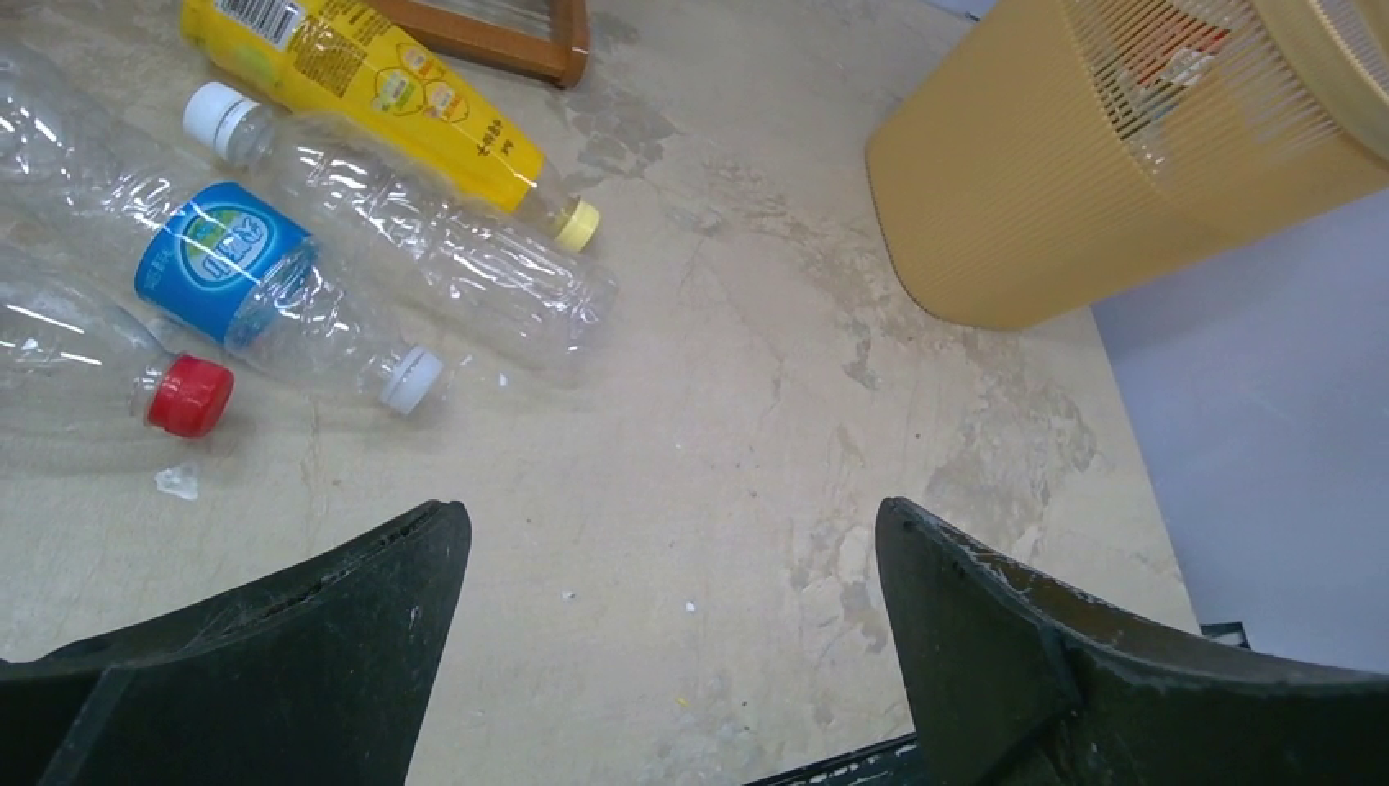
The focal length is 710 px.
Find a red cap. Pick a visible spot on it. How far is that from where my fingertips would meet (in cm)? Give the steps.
Where the fingertips would meet: at (669, 514), depth ≈ 14.8 cm
Red cap: at (195, 385), depth ≈ 27.6 cm
Forward = object depth - fingertip depth = 27.6 - 14.8 = 12.8 cm
Right of the fingertips ≈ -19.4 cm
Down from the fingertips ≈ -3.0 cm
Distance = √(forward² + right² + down²) = √(12.8² + (-19.4)² + (-3.0)²) = 23.4 cm
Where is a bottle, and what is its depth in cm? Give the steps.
Position in the image: (233, 271)
Edge pixels: (157, 304), (236, 185)
Span in pixels = √((236 - 157)² + (304 - 185)²) = 143 px
True span ≈ 5.9 cm
Depth = focal length × true span / span in pixels = 710 × 5.9 / 143 = 29.3 cm
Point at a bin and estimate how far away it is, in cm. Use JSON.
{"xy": [1126, 131], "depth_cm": 42.5}
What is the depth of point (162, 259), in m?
0.278
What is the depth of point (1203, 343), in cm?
70.1
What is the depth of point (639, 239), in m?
0.470
